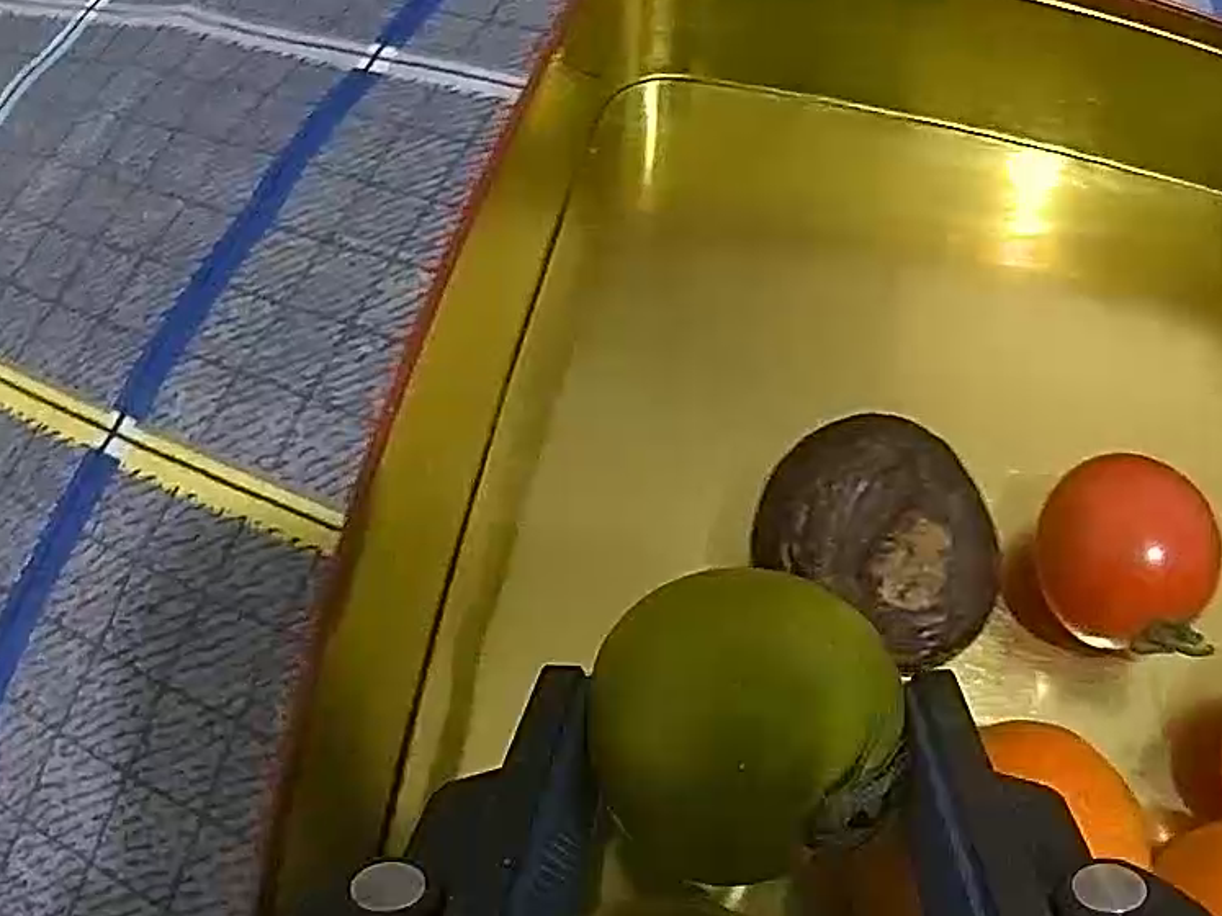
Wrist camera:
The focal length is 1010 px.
If the items were numbered upward starting from the bottom of the picture, which of the dark brown fruit at 869,511 or the round green fruit at 741,695 gets the smaller number?
Answer:
the round green fruit
A person stands in front of the camera, facing it. Which of their hands, left or right, is nearer to the dark brown fruit at 869,511?
Answer:
left
